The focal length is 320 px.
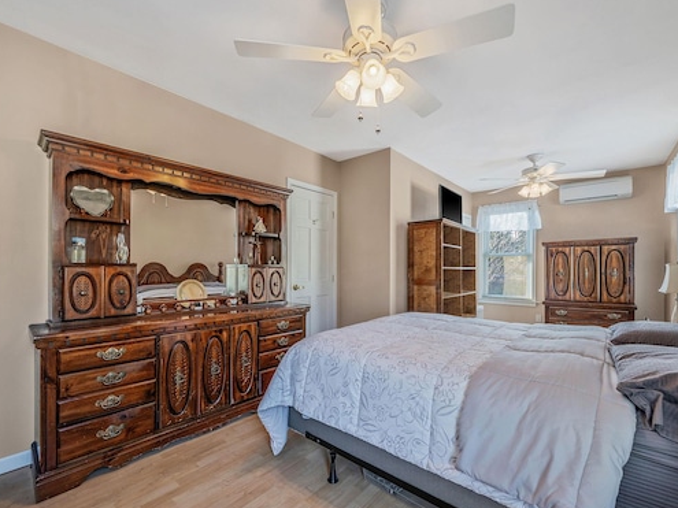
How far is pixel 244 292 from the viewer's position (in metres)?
3.09

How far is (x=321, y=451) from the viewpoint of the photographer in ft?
7.27

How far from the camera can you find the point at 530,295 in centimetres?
523

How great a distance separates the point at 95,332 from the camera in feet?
6.32

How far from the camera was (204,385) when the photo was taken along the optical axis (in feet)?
7.92

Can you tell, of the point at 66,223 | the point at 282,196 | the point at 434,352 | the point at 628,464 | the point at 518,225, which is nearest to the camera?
the point at 628,464

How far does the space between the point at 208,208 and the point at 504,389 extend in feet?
8.87

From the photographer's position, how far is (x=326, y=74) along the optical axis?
2.40 m

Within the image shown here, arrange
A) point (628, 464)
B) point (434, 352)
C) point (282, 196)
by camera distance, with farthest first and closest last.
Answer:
point (282, 196)
point (434, 352)
point (628, 464)

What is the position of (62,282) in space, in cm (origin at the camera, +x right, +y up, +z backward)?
(-175, -18, -210)

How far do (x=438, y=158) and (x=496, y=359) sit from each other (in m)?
3.20

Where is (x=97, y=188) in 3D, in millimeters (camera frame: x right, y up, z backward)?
(-1710, 466, -2360)

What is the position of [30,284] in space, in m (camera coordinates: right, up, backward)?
(-1.99, -0.20, -2.15)

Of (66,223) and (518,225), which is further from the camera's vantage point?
(518,225)

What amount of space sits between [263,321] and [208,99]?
1.99 metres

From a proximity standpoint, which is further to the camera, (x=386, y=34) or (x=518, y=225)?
(x=518, y=225)

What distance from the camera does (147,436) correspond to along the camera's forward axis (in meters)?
2.12

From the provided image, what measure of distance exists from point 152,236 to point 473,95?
2.84 m

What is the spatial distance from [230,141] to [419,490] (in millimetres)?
3138

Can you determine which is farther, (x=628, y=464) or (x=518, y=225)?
(x=518, y=225)

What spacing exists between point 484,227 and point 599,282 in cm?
207

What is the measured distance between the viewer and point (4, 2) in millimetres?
1895

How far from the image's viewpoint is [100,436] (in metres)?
1.94
